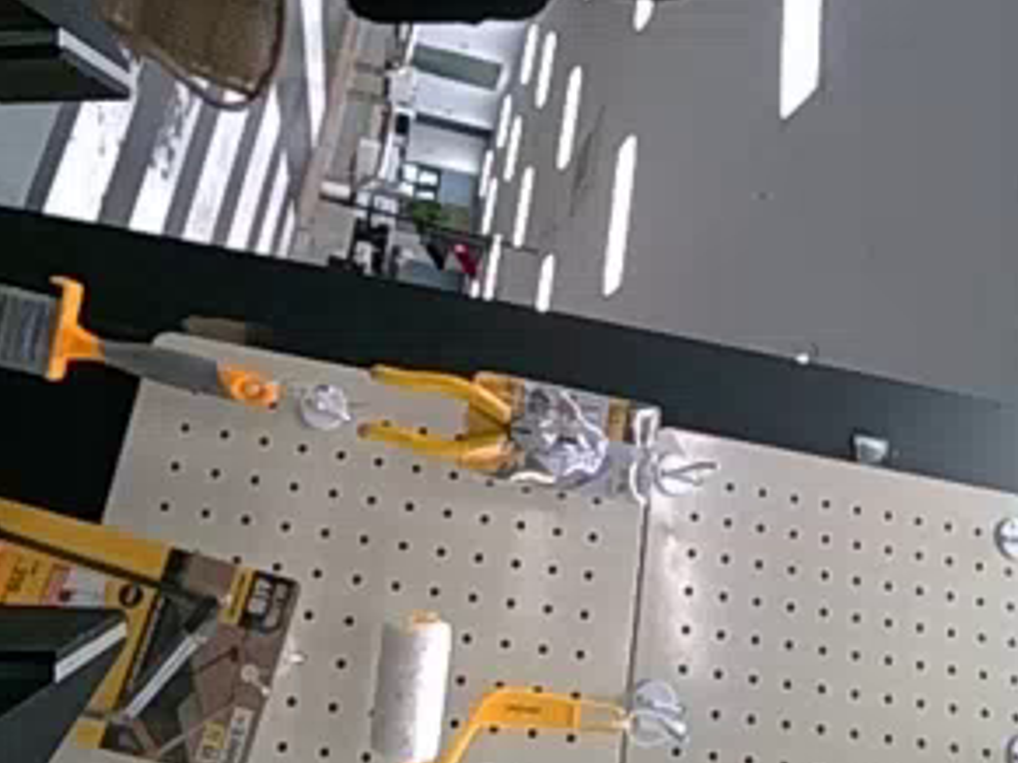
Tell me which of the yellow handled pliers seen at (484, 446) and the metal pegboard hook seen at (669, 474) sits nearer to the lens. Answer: yellow handled pliers
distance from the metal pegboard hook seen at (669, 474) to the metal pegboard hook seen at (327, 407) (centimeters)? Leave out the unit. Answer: 27.3
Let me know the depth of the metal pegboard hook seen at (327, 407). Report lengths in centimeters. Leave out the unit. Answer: 56.2
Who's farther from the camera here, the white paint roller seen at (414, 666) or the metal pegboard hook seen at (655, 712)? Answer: metal pegboard hook
